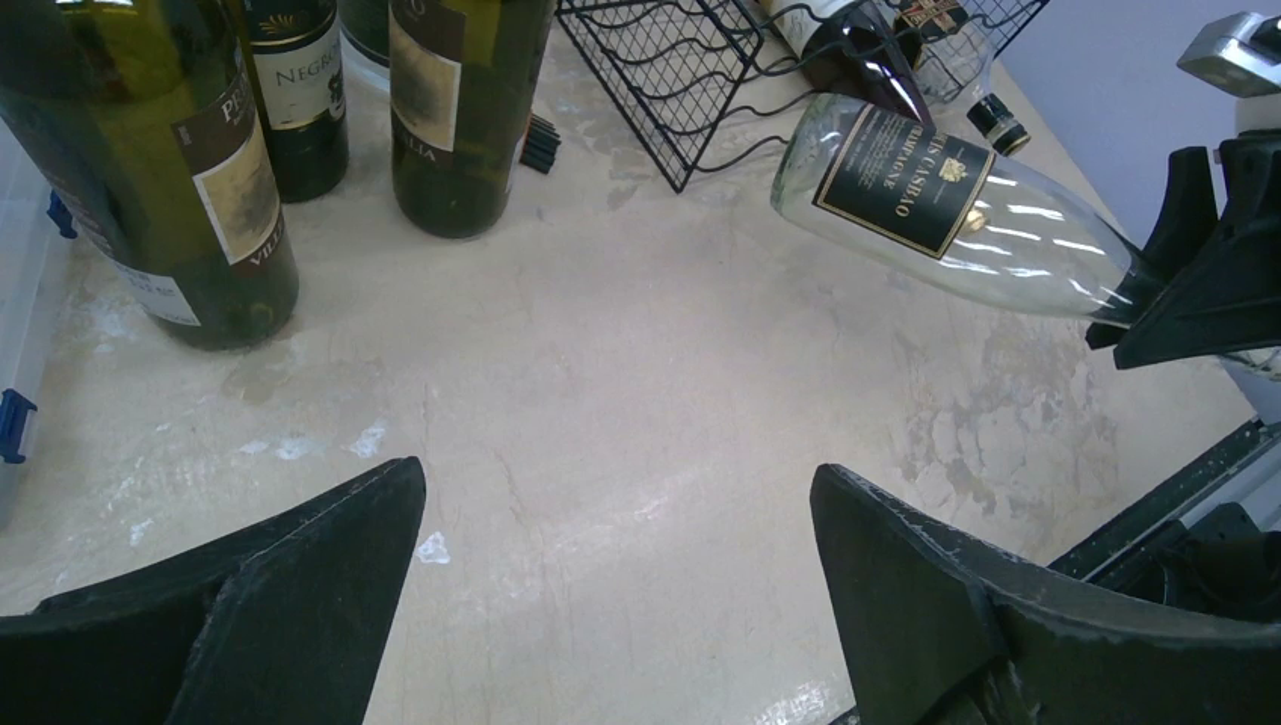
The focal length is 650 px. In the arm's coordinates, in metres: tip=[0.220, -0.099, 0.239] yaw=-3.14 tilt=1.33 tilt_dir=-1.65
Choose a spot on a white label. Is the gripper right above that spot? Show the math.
White label: at (153, 287)
Going straight down, the gripper lands at: (496, 602)
Offset right in the image ≈ -0.170 m
Offset up in the image ≈ 0.110 m
Image right, in the arm's axes = (cos(yaw), sin(yaw)) = (cos(-3.14), sin(-3.14)) = (-1.000, -0.002)
Image up, in the arm's axes = (-sin(yaw), cos(yaw)) = (0.002, -1.000)
Move = offset right * image right + offset up * image up = -0.170 * (-1.000, -0.002) + 0.110 * (0.002, -1.000) = (0.170, -0.110) m
Target = tip + move = (0.220, -0.099) + (0.170, -0.110) = (0.390, -0.209) m
Length of the move = sqrt(0.170^2 + (-0.110)^2) = 0.202 m
Lined up (within 0.02 m)? 0.202 >= 0.02, so no
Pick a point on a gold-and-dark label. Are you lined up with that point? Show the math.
Gold-and-dark label: at (905, 174)
Going straight down, the gripper lands at: (496, 602)
Offset right in the image ≈ 0.182 m
Offset up in the image ≈ 0.215 m
Image right, in the arm's axes = (cos(yaw), sin(yaw)) = (cos(-3.14), sin(-3.14)) = (-1.000, -0.002)
Image up, in the arm's axes = (-sin(yaw), cos(yaw)) = (0.002, -1.000)
Move = offset right * image right + offset up * image up = 0.182 * (-1.000, -0.002) + 0.215 * (0.002, -1.000) = (-0.182, -0.215) m
Target = tip + move = (0.220, -0.099) + (-0.182, -0.215) = (0.038, -0.314) m
Length of the move = sqrt((-0.182)^2 + (-0.215)^2) = 0.282 m
Lined up (within 0.02 m)? 0.282 >= 0.02, so no
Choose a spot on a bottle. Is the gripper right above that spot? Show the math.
Bottle: at (126, 101)
Going straight down, the gripper lands at: (496, 602)
Offset right in the image ≈ -0.150 m
Offset up in the image ≈ 0.118 m
Image right, in the arm's axes = (cos(yaw), sin(yaw)) = (cos(-3.14), sin(-3.14)) = (-1.000, -0.002)
Image up, in the arm's axes = (-sin(yaw), cos(yaw)) = (0.002, -1.000)
Move = offset right * image right + offset up * image up = -0.150 * (-1.000, -0.002) + 0.118 * (0.002, -1.000) = (0.150, -0.118) m
Target = tip + move = (0.220, -0.099) + (0.150, -0.118) = (0.370, -0.217) m
Length of the move = sqrt(0.150^2 + (-0.118)^2) = 0.191 m
Lined up (within 0.02 m)? 0.191 >= 0.02, so no
